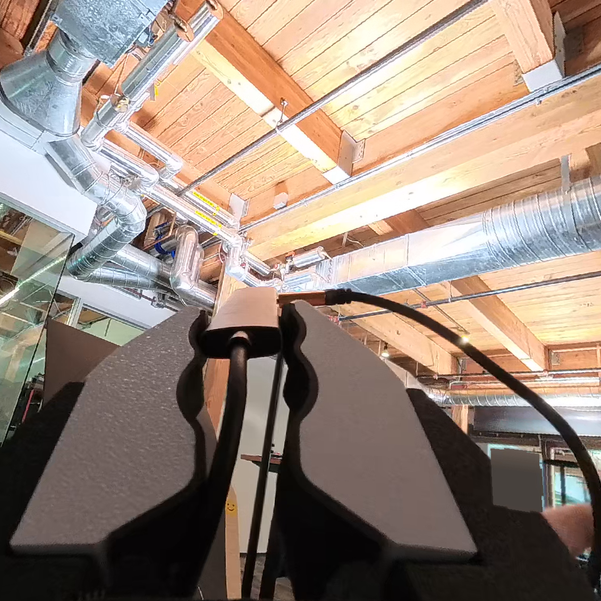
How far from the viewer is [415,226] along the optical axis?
3.856 metres

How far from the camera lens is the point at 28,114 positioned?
7.895 ft

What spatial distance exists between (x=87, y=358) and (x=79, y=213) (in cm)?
261.7

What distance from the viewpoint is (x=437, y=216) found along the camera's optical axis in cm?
399.7

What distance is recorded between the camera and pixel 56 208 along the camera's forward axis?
2720 millimetres

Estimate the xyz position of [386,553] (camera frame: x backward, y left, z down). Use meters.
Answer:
(-0.061, -0.012, 0.037)

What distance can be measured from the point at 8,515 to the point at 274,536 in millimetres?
2960

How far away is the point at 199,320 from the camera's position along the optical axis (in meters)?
0.114

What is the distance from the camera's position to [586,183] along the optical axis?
8.229ft

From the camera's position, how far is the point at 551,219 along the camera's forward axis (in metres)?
2.567

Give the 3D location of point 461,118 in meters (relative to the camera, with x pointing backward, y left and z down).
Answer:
(-2.789, -0.926, -1.055)

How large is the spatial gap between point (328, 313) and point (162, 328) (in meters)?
4.742

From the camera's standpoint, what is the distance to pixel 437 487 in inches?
2.87

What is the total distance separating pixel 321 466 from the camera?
0.242 feet

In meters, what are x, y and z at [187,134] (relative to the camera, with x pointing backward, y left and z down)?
(-3.387, 0.902, -1.273)
